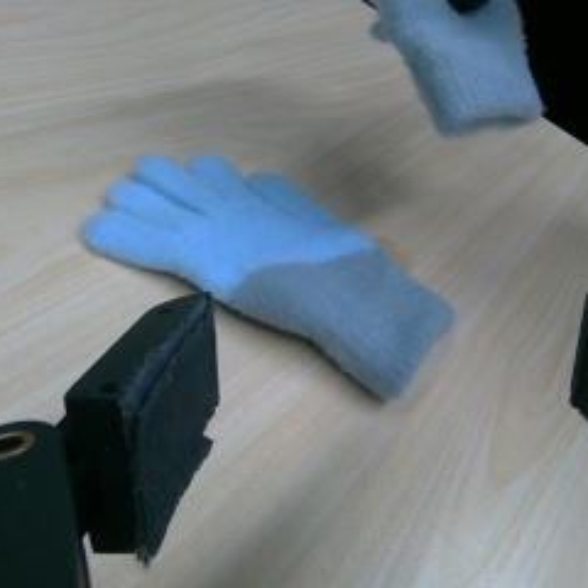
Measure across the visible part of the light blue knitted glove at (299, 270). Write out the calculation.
Physical span ≈ 13.0 cm
Edge pixels: (125, 181), (434, 340)
Span in pixels = √((434 - 125)² + (340 - 181)²) = 348 px
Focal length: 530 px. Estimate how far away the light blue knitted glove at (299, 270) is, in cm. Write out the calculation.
Distance from the camera = focal length × physical span / span in pixels = 530 × 13.0 / 348 = 19.8 cm
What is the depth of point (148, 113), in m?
0.246
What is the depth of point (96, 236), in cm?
18.1
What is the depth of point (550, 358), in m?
0.231
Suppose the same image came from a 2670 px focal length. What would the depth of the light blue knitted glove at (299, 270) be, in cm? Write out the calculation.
Distance from the camera = focal length × physical span / span in pixels = 2670 × 13.0 / 348 = 99.7 cm
